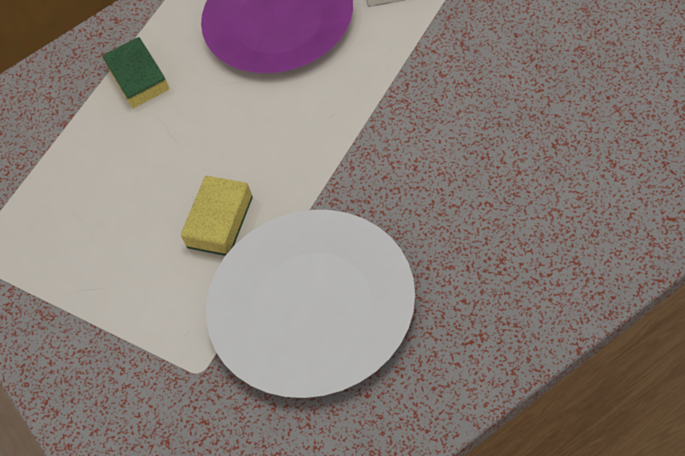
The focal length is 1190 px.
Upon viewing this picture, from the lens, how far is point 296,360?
148.0 cm

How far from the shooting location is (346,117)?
1.671 meters

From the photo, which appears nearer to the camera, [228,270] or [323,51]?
[228,270]

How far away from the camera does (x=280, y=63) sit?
172.1cm

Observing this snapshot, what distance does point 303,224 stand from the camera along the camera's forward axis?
1.569m

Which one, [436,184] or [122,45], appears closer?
[436,184]

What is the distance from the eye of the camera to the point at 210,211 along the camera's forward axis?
1578mm

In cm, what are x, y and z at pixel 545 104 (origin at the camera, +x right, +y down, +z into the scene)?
(27.9, -17.0, 163.5)

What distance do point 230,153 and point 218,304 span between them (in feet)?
0.816

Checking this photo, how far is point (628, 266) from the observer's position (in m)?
1.488

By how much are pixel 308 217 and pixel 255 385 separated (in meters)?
0.246

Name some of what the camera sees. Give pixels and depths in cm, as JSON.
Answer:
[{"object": "plate", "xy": [310, 303], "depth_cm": 151.9}]

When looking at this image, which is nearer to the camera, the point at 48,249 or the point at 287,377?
the point at 287,377

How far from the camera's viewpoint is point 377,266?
152.6 centimetres

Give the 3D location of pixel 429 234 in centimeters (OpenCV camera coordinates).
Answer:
(11.3, 0.8, 155.4)

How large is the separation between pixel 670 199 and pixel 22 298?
2.835 ft

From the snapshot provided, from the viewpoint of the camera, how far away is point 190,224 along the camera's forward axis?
61.90 inches

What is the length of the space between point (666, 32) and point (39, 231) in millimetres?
919
